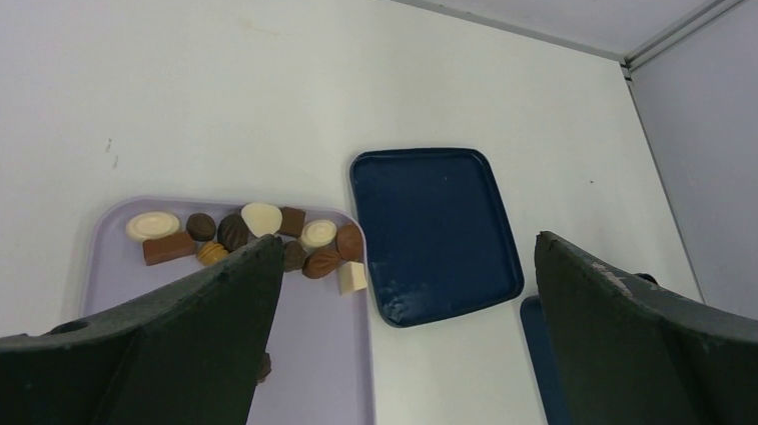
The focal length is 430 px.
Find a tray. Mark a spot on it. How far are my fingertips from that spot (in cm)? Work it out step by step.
Where the fingertips would meet: at (407, 241), depth ≈ 14.9 cm
Tray: at (443, 256), depth ≈ 47.0 cm
Ahead = object depth - fingertip depth = 47.0 - 14.9 = 32.1 cm
Right of the fingertips ≈ 3.4 cm
Down from the fingertips ≈ 5.7 cm
Straight-line distance = sqrt(ahead^2 + right^2 + down^2) = sqrt(32.1^2 + 3.4^2 + 5.7^2) = 32.8 cm
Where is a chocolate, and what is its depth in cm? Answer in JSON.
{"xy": [174, 246], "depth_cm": 33.8}
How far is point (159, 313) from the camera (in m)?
0.081
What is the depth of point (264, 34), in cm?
46.5
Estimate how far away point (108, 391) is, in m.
0.063
